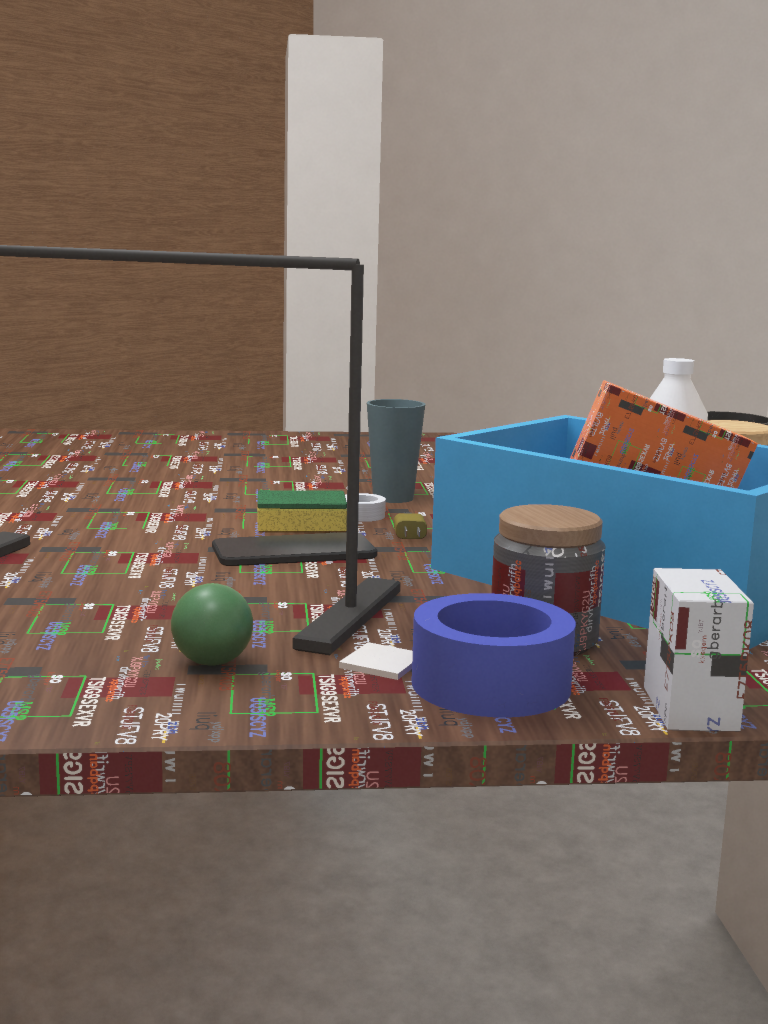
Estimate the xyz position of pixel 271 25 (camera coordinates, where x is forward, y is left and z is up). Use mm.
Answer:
(4365, 414, 1790)

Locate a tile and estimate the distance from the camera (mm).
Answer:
(379, 661), 829 mm

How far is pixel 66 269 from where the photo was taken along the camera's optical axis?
3.87 meters

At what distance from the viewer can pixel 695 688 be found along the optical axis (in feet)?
2.40

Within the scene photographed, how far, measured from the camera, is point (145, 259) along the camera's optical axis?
0.91 m

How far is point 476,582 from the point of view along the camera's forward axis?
3.391 feet

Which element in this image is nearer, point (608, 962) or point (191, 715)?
point (191, 715)

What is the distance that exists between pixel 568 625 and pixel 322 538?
1.299 feet

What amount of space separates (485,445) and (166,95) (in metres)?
3.44

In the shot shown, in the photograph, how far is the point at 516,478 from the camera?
99.0 centimetres

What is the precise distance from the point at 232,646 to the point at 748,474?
0.51 m

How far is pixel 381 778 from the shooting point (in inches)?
28.11

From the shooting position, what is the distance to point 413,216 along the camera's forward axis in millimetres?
4371

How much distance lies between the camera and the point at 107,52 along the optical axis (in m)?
3.85

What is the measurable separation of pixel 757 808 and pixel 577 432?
3.147ft

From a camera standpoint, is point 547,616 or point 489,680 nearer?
point 489,680

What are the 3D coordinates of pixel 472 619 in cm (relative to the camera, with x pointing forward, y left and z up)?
(83.1, -6.2, -7.5)

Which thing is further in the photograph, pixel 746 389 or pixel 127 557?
pixel 746 389
